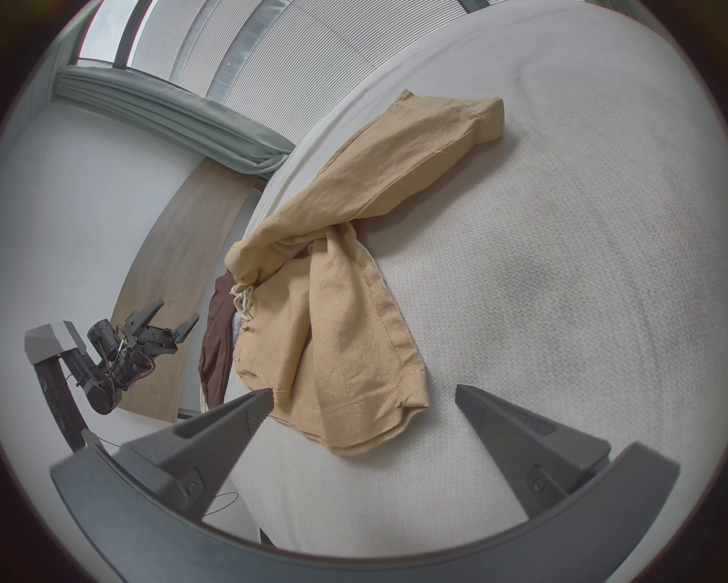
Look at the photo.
Out of the point at x=453, y=208 and the point at x=480, y=336, which one is the farther away? -> The point at x=453, y=208.
what's the gap in depth from the point at x=523, y=269 to the point at x=207, y=264 -> Roughly 75 cm.
Taking 40 cm as the threshold, is the point at x=202, y=284 beyond it from the camera? Return a boolean. -> True
Hey, which is nearer the camera, the point at x=370, y=261 or the point at x=522, y=220? -> The point at x=522, y=220.
Next, the distance between the point at x=522, y=220 and the point at x=480, y=336. -> Roughly 6 cm.
how far away is the point at x=523, y=269 from the point at x=370, y=261 -> Roughly 9 cm.
